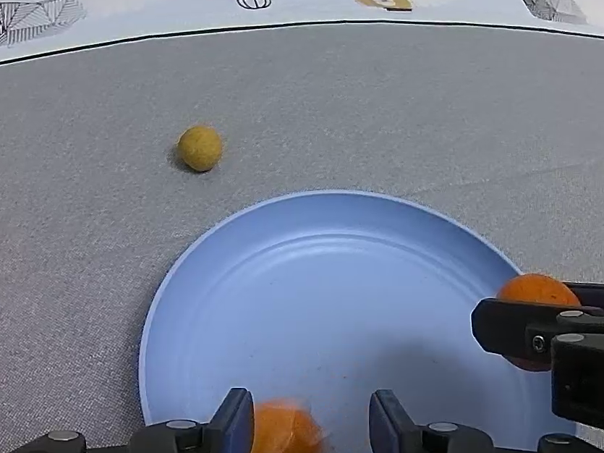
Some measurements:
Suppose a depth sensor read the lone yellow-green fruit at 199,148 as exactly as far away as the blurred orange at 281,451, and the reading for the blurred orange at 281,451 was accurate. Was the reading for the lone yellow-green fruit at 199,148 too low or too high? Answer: too low
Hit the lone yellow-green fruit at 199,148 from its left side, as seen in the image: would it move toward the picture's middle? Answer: yes
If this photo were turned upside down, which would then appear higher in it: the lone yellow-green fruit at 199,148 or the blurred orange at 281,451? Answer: the blurred orange
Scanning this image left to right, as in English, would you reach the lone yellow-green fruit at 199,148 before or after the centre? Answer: before
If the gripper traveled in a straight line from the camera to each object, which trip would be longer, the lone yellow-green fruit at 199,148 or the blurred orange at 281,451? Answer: the lone yellow-green fruit
